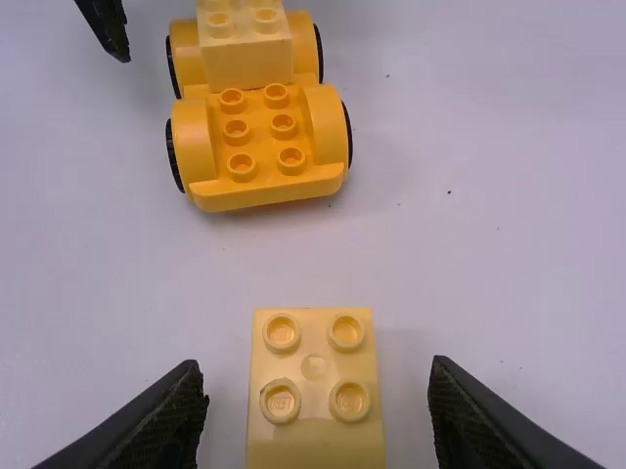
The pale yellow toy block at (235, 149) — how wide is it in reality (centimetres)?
5.5 cm
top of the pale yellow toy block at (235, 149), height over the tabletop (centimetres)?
3.2 cm
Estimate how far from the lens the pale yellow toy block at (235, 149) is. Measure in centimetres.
12.8 cm
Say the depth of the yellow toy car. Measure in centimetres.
13.4 cm
